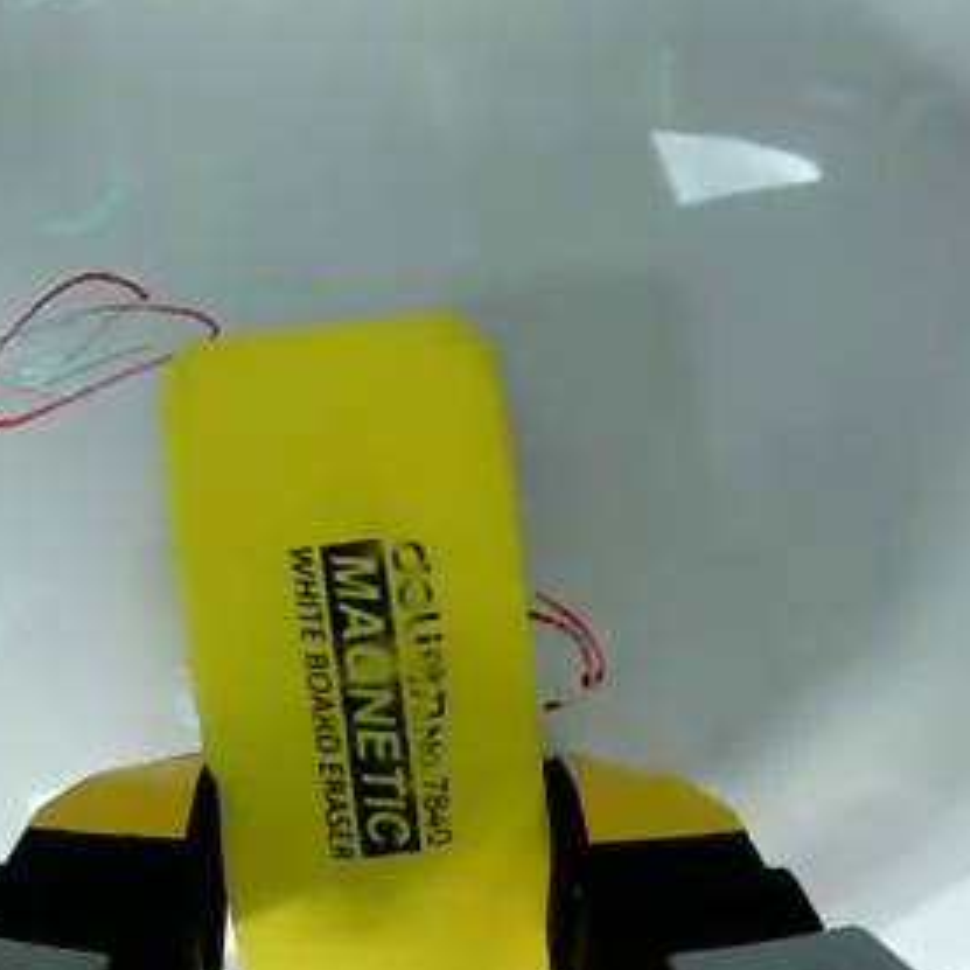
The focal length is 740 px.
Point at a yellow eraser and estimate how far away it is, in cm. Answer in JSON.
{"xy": [348, 555], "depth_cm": 9.6}
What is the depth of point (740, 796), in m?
0.116
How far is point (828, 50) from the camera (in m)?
0.144
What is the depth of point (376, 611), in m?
0.095
